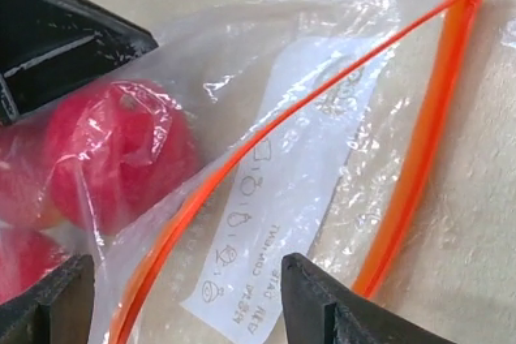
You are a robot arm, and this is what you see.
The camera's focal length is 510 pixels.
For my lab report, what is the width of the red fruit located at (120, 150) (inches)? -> 2.9 inches
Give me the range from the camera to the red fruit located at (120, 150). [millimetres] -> 220 millimetres
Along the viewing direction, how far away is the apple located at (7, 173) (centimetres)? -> 25.8 centimetres
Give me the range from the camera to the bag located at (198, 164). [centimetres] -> 24.5 centimetres
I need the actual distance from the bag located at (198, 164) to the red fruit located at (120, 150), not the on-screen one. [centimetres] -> 4.2 centimetres
